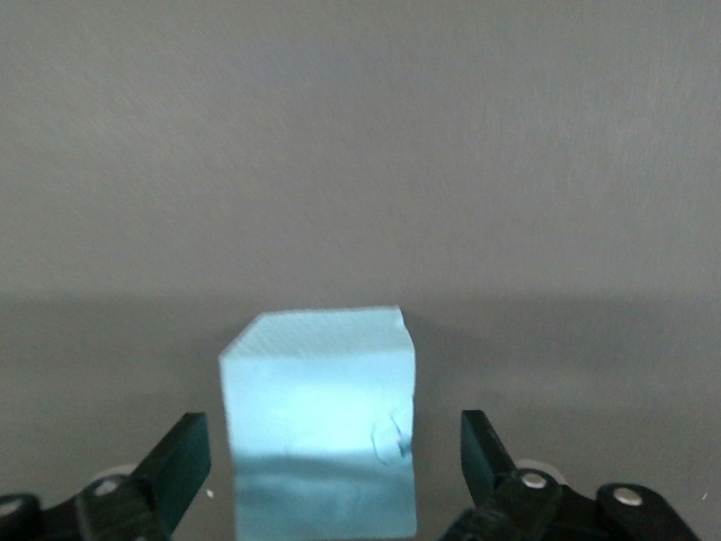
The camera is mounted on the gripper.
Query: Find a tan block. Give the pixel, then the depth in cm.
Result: Not in the image
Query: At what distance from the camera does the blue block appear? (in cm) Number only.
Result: 13.4
